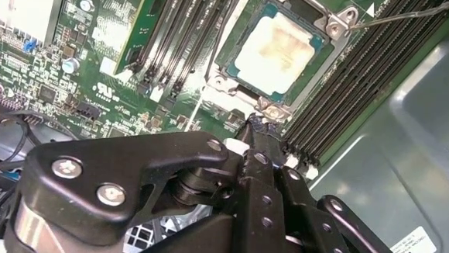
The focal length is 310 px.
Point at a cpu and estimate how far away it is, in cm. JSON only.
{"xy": [279, 48], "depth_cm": 20.2}
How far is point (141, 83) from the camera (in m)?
0.206
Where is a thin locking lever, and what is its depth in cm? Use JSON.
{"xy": [408, 15], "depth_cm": 19.3}
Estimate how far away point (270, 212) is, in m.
0.088
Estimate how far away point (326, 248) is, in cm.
8.4
